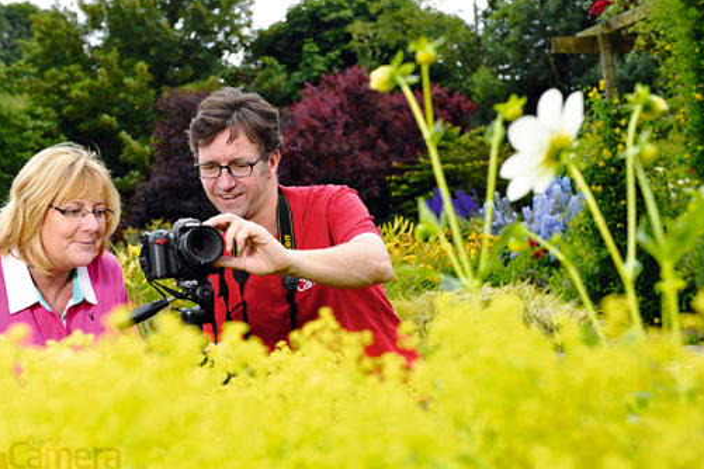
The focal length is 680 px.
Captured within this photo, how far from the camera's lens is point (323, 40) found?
20.2 meters

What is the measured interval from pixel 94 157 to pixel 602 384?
2.47 metres

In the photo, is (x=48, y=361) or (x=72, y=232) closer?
(x=48, y=361)

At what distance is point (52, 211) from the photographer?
243 centimetres

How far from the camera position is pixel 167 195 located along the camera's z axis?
11.5 m

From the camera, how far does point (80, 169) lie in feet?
8.15

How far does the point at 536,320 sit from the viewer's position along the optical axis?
5.43m

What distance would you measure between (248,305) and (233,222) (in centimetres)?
67

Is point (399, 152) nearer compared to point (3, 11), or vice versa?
point (399, 152)

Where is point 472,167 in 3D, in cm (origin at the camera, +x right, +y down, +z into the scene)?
(245, -136, 1379)

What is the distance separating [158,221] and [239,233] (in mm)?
9768

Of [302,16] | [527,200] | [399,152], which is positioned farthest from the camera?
[302,16]

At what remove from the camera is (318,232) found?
276 cm

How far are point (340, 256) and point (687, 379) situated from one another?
1.42 m

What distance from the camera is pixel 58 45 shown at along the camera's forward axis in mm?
17944

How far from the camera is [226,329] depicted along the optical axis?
0.95 meters

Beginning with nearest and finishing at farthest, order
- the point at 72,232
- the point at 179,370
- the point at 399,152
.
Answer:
the point at 179,370 < the point at 72,232 < the point at 399,152

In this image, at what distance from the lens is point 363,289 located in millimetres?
2684

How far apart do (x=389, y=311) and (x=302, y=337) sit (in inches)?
69.4

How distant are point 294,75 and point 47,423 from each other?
61.4ft

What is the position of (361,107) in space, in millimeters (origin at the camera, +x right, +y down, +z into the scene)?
(190, -2493, 13247)

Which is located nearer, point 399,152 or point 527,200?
point 527,200

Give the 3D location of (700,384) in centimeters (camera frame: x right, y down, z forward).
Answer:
(37, 16, 73)
